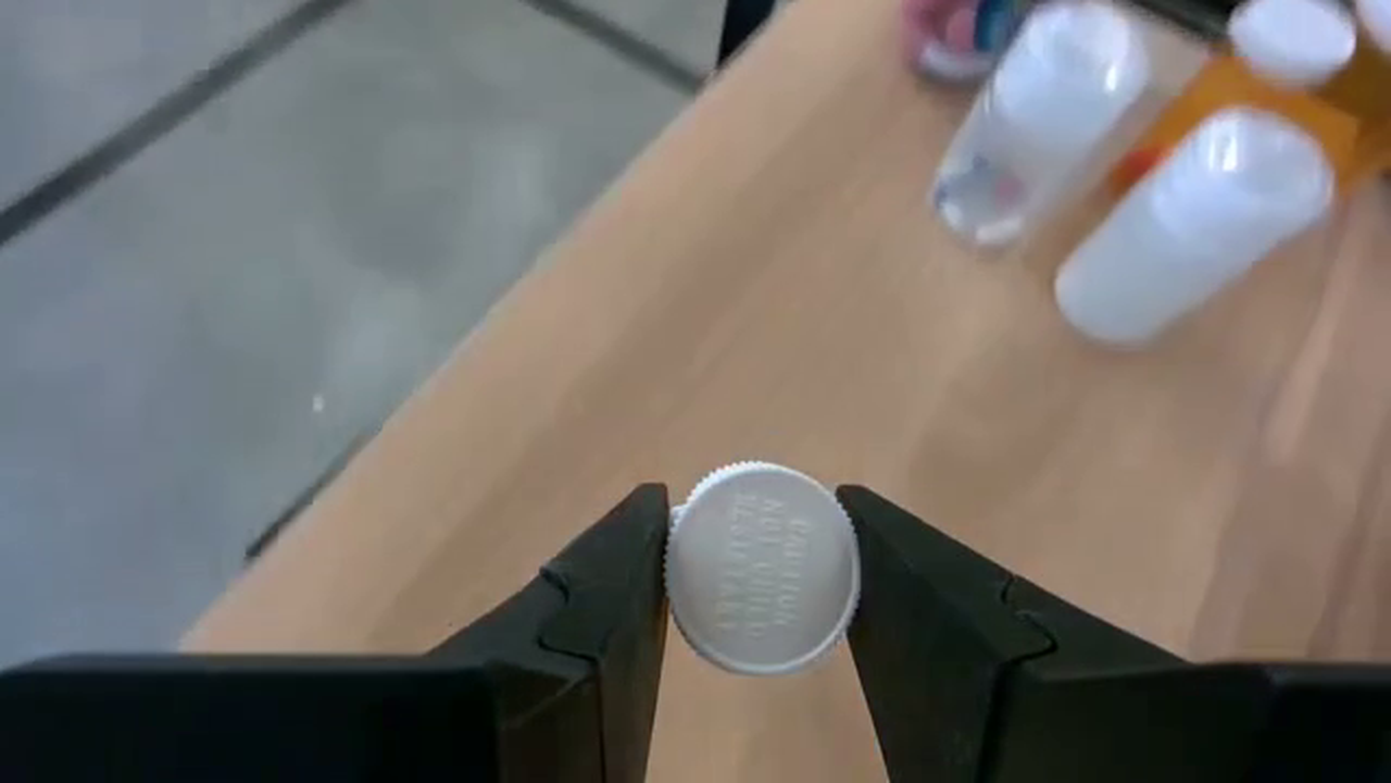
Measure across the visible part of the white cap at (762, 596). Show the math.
Actual span ≈ 2.7 cm
Edges: (762, 462), (762, 675)
Span in pixels = 675 − 462 = 213 px
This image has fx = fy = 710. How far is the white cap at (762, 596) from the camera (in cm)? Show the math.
Distance = focal length × actual span ÷ span in pixels = 710 × 2.7 ÷ 213 = 9.0 cm
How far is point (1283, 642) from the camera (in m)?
0.32
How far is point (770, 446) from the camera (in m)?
0.18
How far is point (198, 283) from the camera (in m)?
1.28
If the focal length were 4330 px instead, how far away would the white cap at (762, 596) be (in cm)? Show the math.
Distance = focal length × actual span ÷ span in pixels = 4330 × 2.7 ÷ 213 = 54.9 cm
